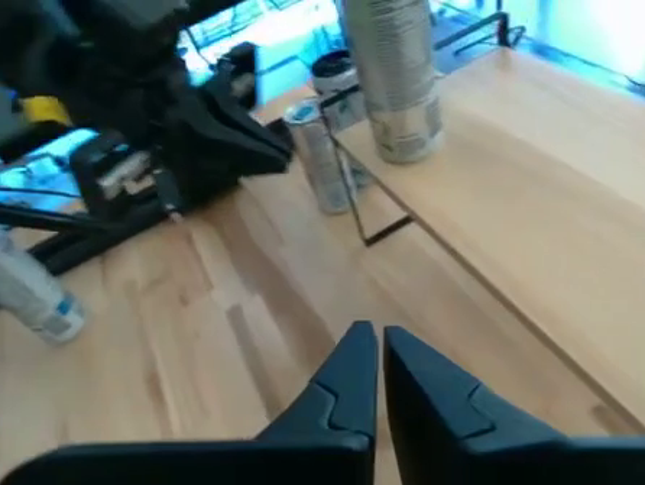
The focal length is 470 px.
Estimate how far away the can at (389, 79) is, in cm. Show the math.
Physical span: about 5.4 cm
Endpoints: (361, 83), (436, 75)
Span in the image = sqrt((436 - 361)^2 + (83 - 75)^2) = 75 px
Distance = focal length * physical span / span in the image = 470 * 5.4 / 75 = 33.8 cm
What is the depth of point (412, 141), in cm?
36.2
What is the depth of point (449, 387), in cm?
7.3
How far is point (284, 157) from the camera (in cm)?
31.1
